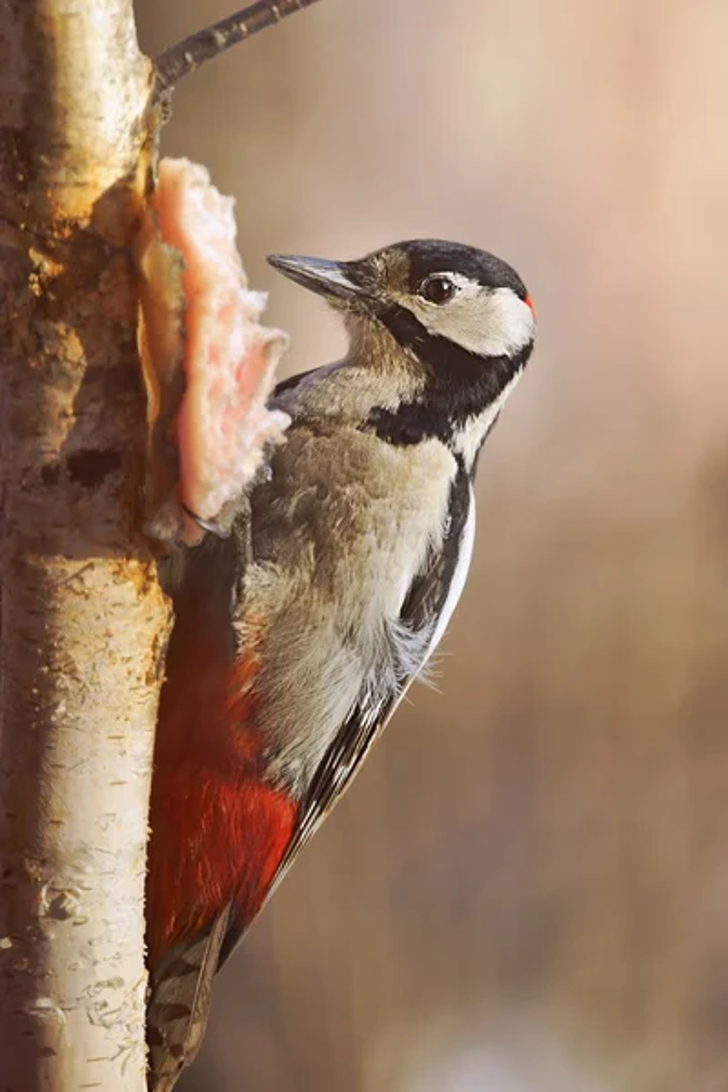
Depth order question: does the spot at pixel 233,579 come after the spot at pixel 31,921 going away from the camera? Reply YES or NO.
YES

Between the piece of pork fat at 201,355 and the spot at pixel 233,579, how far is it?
About 0.119 m

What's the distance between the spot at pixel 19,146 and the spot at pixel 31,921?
About 0.168 m

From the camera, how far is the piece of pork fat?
About 0.434 m

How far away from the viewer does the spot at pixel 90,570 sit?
About 0.439 m

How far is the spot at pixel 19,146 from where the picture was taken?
About 0.415 m

